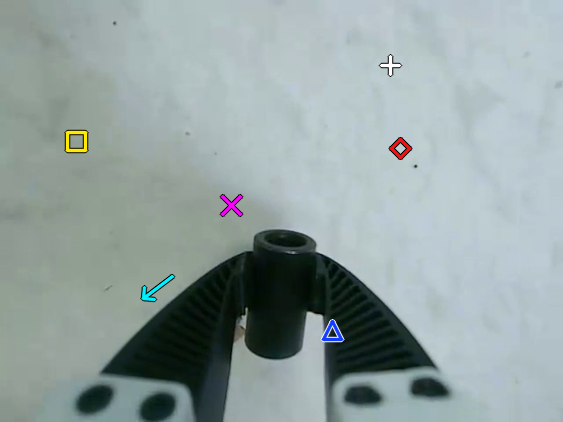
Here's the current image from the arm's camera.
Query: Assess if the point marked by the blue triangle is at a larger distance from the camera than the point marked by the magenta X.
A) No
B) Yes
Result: A) No
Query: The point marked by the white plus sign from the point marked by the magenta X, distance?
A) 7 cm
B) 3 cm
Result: A) 7 cm
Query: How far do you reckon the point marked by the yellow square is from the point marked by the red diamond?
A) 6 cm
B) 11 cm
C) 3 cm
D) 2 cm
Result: B) 11 cm
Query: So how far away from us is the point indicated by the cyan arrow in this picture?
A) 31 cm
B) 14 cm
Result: B) 14 cm
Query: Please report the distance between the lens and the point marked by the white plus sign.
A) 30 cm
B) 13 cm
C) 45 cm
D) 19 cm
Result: B) 13 cm
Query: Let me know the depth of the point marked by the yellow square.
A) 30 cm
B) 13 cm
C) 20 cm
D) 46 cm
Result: B) 13 cm
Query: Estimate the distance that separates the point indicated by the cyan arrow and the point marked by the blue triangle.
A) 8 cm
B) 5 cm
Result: A) 8 cm
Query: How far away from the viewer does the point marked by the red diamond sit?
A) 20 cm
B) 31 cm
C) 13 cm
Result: C) 13 cm
